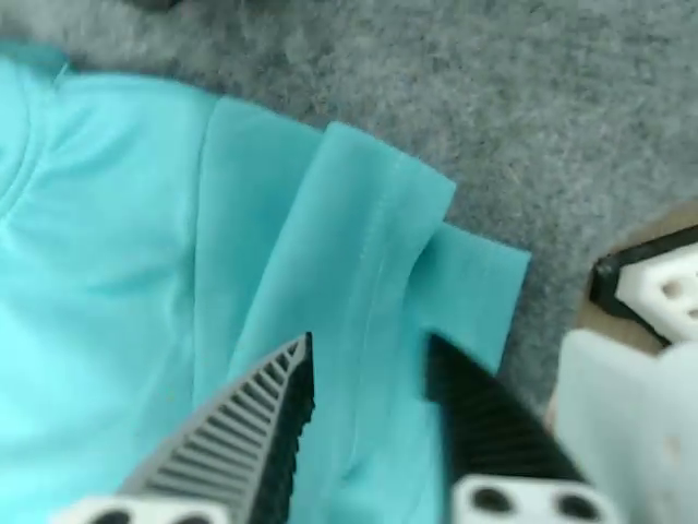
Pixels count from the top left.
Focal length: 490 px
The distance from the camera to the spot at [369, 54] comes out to 14 cm.
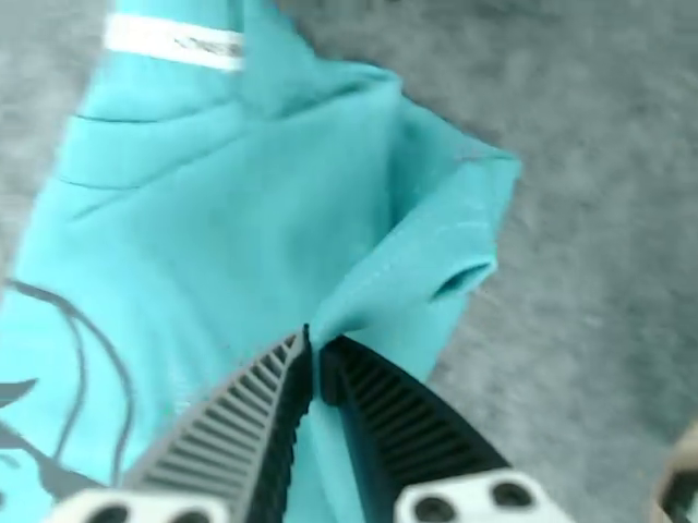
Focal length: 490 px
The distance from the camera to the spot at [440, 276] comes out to 14 cm.
